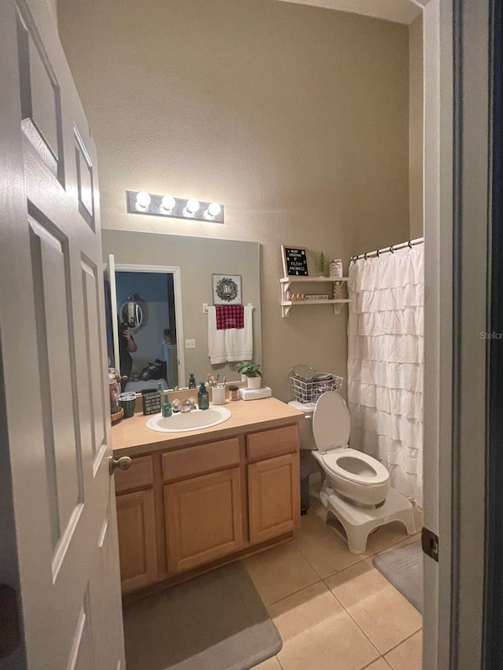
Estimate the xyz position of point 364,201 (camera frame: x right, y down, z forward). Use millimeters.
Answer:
(980, -1156, 2534)

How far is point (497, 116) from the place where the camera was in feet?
1.58

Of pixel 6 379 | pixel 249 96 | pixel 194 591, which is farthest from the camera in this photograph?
pixel 249 96

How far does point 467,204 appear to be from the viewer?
0.51m

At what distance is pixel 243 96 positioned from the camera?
205cm

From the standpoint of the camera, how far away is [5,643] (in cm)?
33

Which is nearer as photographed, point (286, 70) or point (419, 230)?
point (286, 70)

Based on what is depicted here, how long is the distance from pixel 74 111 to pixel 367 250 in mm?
2364

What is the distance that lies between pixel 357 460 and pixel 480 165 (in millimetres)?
1992

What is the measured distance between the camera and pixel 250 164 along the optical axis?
212cm

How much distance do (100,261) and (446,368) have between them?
3.47 feet

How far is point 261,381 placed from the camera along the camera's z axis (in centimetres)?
214

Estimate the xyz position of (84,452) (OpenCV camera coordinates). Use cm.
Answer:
(-39, 27, 69)

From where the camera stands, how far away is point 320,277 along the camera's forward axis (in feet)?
7.54

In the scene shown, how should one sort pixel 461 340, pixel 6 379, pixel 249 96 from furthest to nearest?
pixel 249 96 → pixel 461 340 → pixel 6 379

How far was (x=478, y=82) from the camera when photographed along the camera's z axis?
1.62 ft

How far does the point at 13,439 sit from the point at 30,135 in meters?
0.48

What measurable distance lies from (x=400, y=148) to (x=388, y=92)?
451 millimetres

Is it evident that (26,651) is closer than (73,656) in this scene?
Yes

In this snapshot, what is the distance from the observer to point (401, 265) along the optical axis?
2.05 metres

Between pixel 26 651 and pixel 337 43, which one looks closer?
pixel 26 651

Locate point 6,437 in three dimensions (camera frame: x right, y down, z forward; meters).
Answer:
(-0.28, 0.12, 0.34)

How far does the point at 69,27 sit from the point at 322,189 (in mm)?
1825
